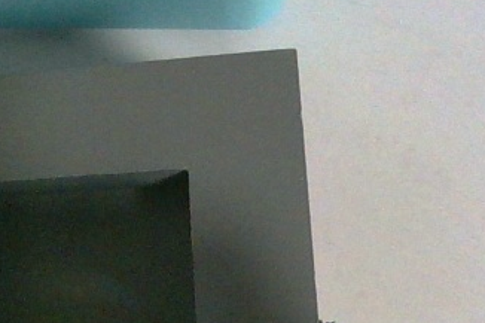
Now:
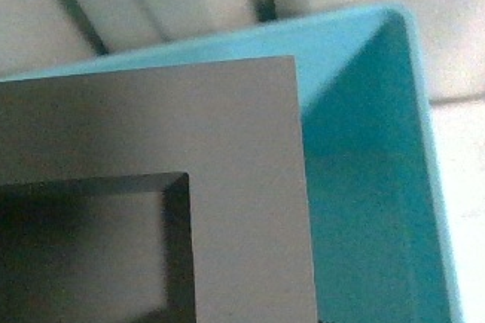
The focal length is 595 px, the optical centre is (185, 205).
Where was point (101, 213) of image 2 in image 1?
moved
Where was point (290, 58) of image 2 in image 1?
moved
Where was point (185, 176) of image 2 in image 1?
moved
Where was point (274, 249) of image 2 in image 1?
moved
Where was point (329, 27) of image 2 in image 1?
out of view
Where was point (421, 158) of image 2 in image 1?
out of view
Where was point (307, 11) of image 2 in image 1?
out of view
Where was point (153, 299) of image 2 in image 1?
moved
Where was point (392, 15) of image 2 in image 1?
out of view
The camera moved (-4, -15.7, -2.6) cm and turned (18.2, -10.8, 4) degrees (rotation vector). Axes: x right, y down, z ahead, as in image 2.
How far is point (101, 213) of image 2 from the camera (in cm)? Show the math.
Same point in image 1: it moved, so can't triangulate
Estimated depth ≈ 11.1 cm
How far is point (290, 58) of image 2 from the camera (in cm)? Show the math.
Same point in image 1: it moved, so can't triangulate
Estimated depth ≈ 10.0 cm
